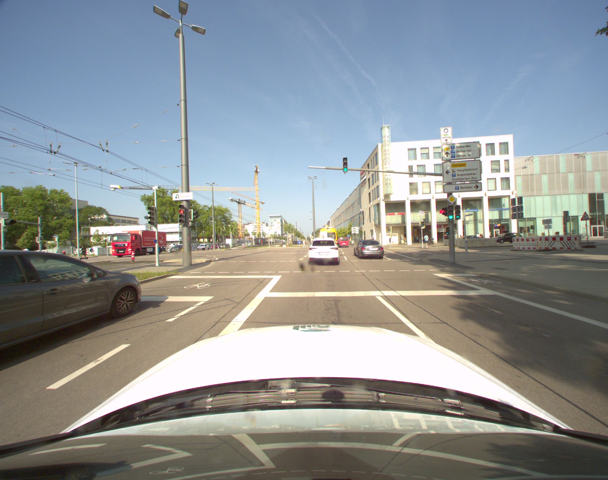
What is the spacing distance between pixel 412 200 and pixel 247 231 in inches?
1959

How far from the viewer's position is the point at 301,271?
418 inches

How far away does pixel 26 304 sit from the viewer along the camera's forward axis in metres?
3.05

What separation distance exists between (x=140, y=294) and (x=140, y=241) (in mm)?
34069

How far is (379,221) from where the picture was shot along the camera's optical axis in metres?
50.4

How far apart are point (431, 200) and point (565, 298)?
46215mm

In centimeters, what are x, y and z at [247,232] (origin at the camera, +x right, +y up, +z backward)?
(-1998, 198, -7464)

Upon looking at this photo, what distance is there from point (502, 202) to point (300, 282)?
192 feet

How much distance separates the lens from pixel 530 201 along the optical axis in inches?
1890

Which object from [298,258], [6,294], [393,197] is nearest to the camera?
[6,294]

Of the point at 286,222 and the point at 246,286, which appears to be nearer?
the point at 246,286

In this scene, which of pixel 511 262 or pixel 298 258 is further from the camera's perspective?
pixel 298 258

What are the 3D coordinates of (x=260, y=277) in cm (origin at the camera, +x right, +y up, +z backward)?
(-197, -156, -931)

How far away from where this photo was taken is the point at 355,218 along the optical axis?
74278mm

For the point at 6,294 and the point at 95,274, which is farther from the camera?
the point at 95,274

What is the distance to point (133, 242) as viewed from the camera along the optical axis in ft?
101

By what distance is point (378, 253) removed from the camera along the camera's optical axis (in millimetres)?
15765

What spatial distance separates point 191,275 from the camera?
1014cm

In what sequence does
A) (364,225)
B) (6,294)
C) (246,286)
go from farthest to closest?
(364,225) → (246,286) → (6,294)

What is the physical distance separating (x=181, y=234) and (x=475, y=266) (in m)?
78.2

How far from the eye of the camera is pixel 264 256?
2092 centimetres

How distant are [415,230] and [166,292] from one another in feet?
193

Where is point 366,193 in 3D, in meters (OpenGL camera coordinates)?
(15.01, 11.37, -58.60)
